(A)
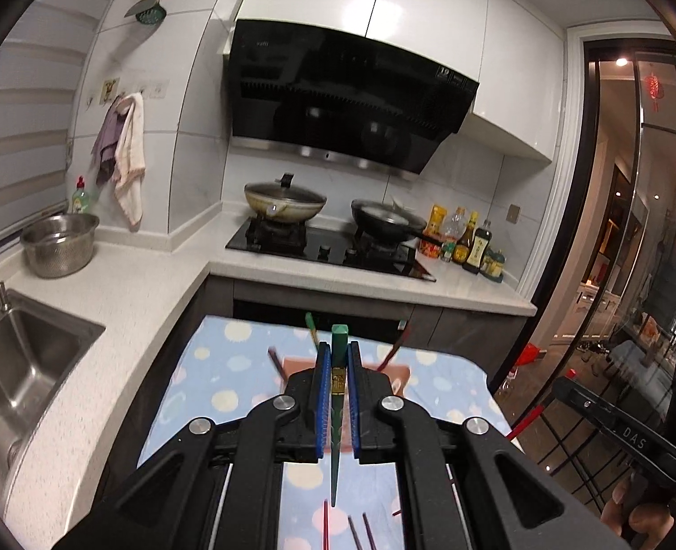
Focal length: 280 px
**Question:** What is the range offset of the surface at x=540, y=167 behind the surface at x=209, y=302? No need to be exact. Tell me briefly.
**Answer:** The gap is 20 centimetres.

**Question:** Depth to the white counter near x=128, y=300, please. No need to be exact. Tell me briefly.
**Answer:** Estimated at 46 centimetres.

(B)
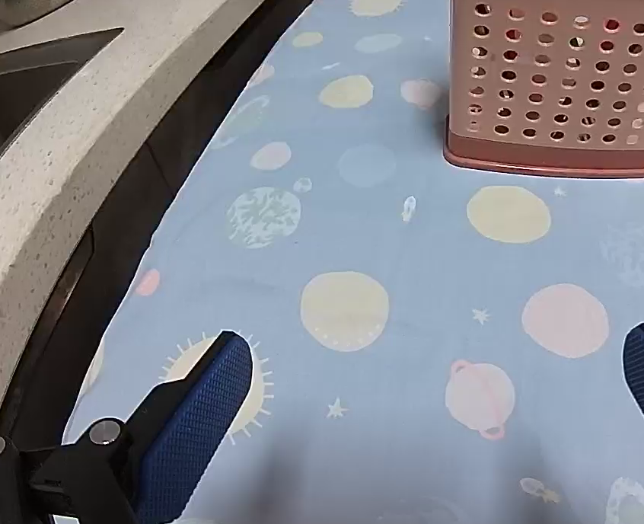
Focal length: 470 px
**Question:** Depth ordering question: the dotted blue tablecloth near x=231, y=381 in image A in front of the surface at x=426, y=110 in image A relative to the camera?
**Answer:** yes

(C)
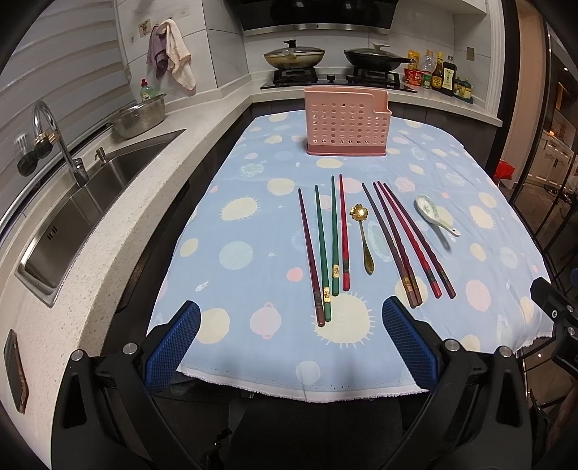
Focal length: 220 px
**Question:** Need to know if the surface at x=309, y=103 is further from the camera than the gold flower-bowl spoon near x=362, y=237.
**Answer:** yes

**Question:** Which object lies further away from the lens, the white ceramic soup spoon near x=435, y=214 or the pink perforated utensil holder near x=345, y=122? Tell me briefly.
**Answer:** Probably the pink perforated utensil holder.

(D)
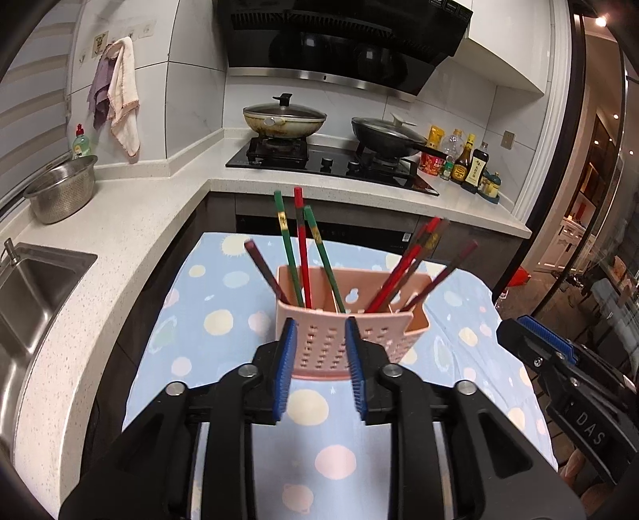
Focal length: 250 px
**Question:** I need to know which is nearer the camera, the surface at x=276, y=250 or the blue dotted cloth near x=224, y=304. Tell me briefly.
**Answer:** Should be the blue dotted cloth near x=224, y=304.

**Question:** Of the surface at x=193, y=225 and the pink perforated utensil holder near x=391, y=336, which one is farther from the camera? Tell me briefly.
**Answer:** The surface at x=193, y=225, it's more distant.

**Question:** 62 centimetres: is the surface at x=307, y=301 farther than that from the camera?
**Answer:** no

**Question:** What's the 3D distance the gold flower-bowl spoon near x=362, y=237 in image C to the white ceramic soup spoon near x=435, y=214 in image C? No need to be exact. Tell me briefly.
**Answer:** Somewhere around 14 centimetres.

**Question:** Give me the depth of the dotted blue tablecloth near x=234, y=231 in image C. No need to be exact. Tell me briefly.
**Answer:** Estimated at 32 centimetres.

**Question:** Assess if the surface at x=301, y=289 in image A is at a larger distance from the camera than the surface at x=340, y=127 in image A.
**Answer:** no

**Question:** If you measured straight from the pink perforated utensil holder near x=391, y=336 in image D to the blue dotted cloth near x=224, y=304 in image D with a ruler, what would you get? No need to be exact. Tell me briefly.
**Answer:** About 26 centimetres apart.

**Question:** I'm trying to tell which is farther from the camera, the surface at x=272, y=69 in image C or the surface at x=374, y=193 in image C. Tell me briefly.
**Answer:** The surface at x=272, y=69 in image C lies farther out.

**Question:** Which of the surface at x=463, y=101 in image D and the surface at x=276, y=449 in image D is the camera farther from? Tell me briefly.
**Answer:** The surface at x=463, y=101 in image D, by depth.

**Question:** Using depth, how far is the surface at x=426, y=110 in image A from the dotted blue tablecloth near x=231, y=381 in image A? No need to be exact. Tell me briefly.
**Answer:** I'd say 103 centimetres.

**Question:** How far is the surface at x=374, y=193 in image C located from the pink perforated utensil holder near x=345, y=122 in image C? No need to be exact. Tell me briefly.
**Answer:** Roughly 16 centimetres in a straight line.

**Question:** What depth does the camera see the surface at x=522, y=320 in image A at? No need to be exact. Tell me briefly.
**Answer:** 102 centimetres or so.

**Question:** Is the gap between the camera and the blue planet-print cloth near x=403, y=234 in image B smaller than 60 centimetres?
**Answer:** yes

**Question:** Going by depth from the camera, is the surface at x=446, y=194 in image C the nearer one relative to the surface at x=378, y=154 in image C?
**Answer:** yes

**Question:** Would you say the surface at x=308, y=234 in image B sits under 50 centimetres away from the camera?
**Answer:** yes

